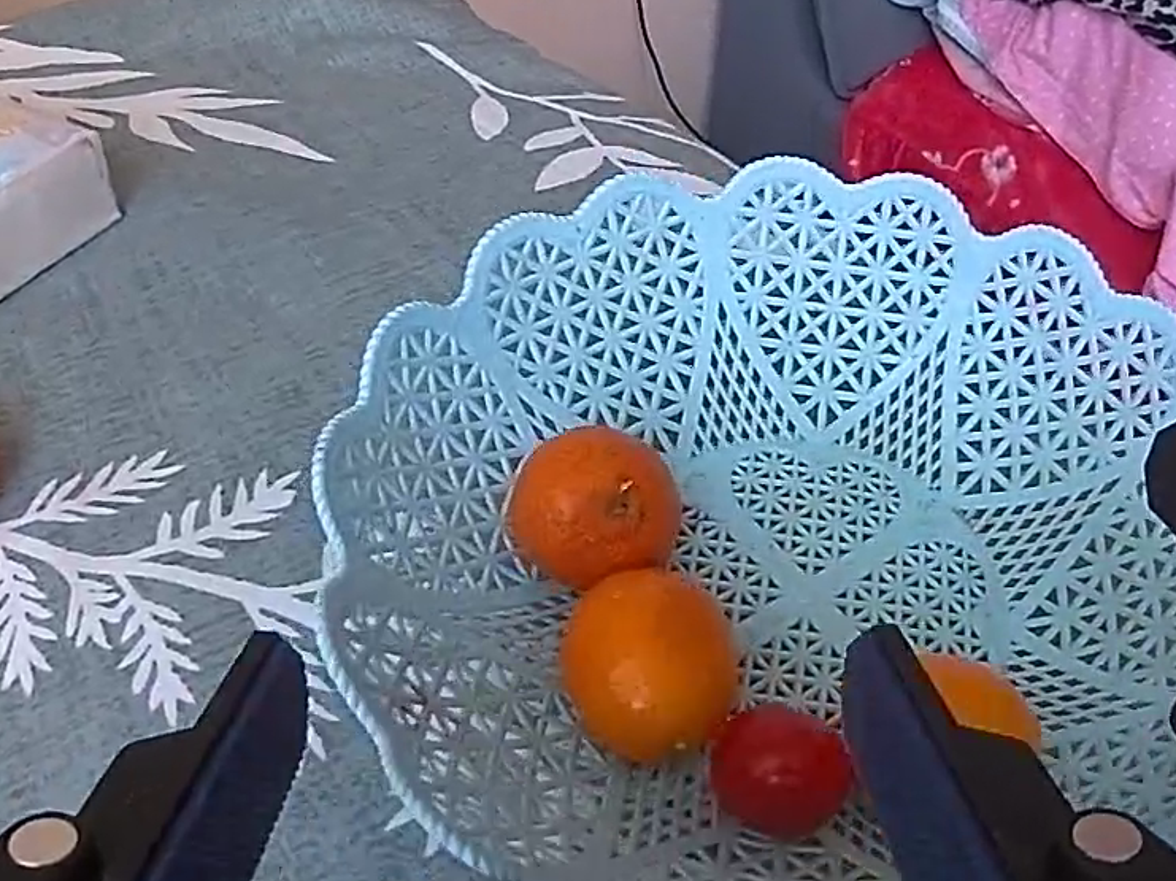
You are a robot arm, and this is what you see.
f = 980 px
Select the object that is smaller in real life: the orange at pixel x=649, y=672 or the red tomato at pixel x=783, y=772.
=> The red tomato
Is the red tomato at pixel x=783, y=772 sitting left or right of the tissue box at pixel x=32, y=199 in the photo?
=> Right
Could you check if the light-blue lattice basket at pixel x=905, y=413 is to the left or right of the tissue box at pixel x=32, y=199 in this image?
=> Right
which way does the tissue box at pixel x=32, y=199 need to move to get to the orange at pixel x=649, y=672? left or right?
=> Right
If the tissue box at pixel x=32, y=199 stays put, does the orange at pixel x=649, y=672 need a nudge closer to the camera or farther from the camera to meet it?
=> Farther
Which way, closer to the camera or farther from it, must the red tomato at pixel x=783, y=772 be carried to arrive at the light-blue lattice basket at pixel x=905, y=413?
=> Farther
